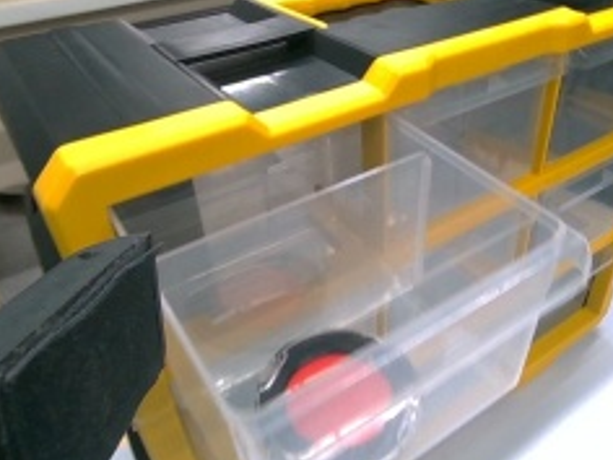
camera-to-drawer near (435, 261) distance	9.4 inches
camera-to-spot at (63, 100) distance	8.5 inches
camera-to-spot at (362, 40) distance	10.0 inches
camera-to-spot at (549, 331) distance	18.8 inches
